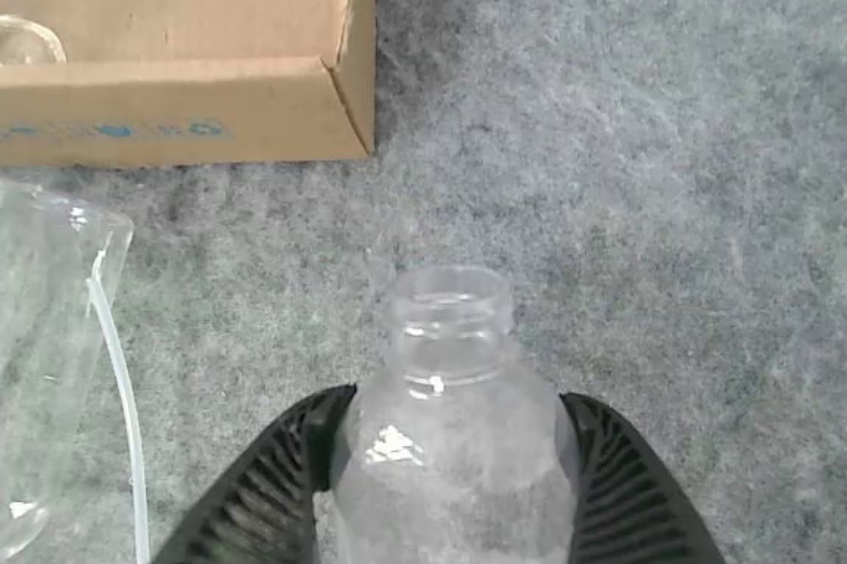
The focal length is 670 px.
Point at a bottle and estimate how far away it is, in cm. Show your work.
Location: (457, 455)
Edges: (333, 460), (576, 460)
Size in the image = 576 - 333 = 243 px
Physical size ≈ 4.5 cm
Distance = focal length * physical size / size in the image = 670 * 4.5 / 243 = 12.4 cm
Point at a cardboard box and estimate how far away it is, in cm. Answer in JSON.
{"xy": [233, 89], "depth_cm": 14.4}
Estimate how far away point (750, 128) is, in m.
0.188
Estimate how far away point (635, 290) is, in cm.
18.5
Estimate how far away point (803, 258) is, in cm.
18.3
